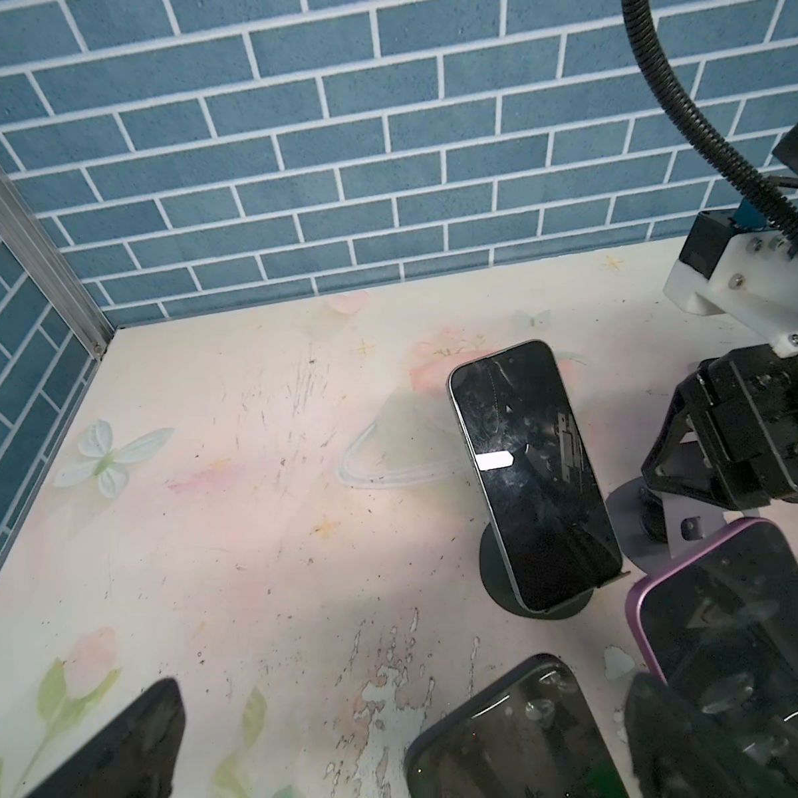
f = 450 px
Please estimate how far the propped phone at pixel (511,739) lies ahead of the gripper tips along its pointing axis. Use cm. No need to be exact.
About 4 cm.
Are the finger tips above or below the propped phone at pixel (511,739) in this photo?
Above.
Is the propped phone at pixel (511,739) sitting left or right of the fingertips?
Right.
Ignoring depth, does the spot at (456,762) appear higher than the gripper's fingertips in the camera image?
No.
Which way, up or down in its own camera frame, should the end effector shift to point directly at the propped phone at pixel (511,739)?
Down.
